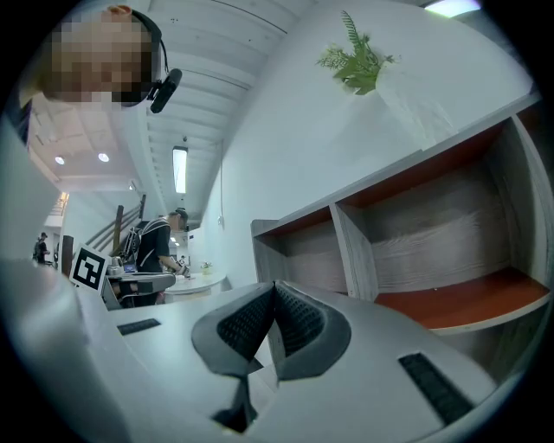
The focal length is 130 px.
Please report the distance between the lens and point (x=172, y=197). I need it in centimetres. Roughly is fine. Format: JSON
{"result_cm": 274}
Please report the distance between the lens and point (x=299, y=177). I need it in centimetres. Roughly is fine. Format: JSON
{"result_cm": 46}
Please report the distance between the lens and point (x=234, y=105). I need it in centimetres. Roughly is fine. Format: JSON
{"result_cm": 122}
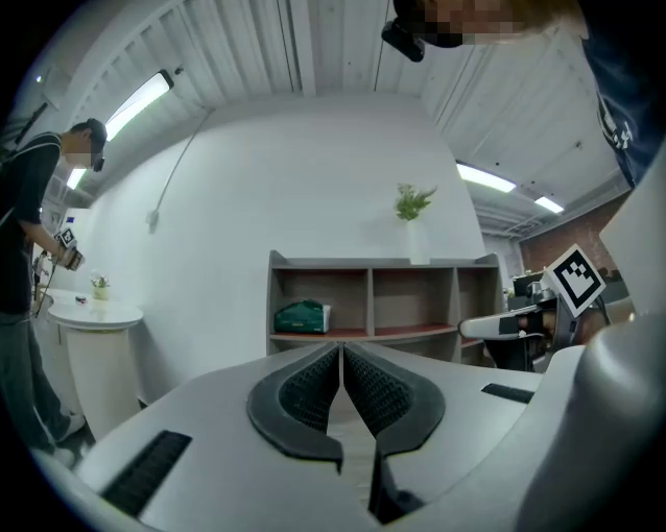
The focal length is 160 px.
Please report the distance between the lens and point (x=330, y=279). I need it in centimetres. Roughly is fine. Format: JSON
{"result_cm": 60}
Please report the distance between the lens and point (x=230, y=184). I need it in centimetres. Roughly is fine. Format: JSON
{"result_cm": 70}
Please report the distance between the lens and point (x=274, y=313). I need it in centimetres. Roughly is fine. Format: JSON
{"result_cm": 47}
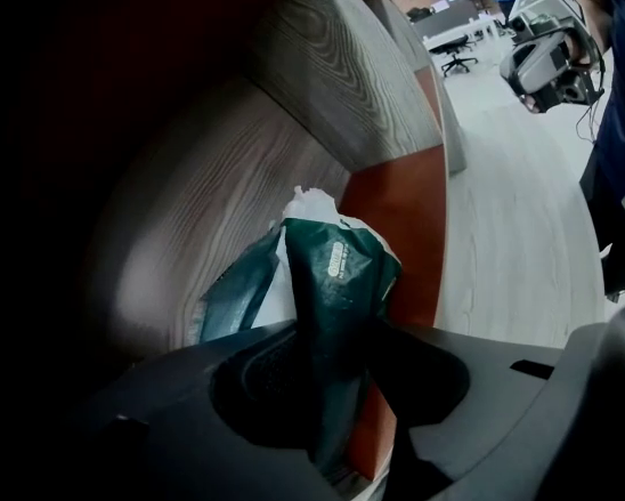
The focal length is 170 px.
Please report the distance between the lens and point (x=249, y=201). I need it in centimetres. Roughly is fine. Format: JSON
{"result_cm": 15}
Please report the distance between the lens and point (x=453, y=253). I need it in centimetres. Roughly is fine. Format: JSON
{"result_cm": 36}
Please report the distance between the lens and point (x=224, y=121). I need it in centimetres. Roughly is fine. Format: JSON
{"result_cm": 13}
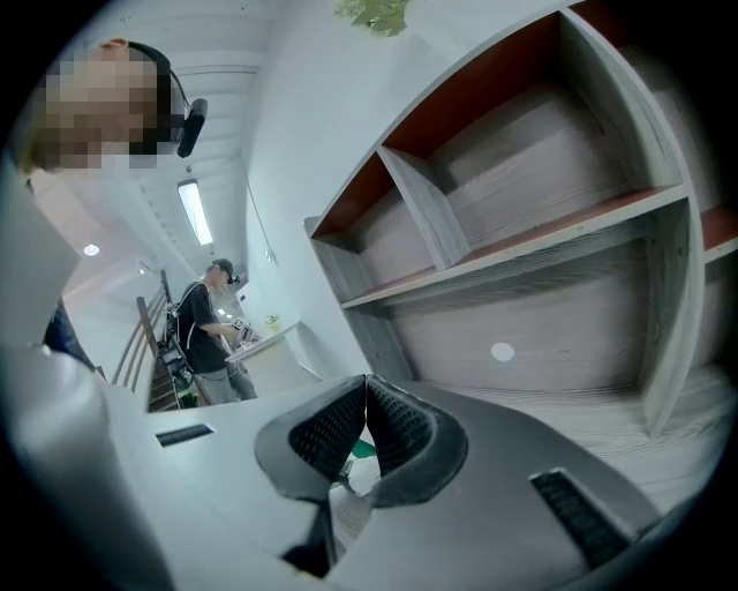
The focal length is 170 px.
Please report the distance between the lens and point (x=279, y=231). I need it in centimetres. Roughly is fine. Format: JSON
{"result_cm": 100}
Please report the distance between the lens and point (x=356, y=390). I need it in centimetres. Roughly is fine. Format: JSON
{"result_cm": 10}
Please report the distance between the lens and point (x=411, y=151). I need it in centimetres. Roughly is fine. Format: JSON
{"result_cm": 25}
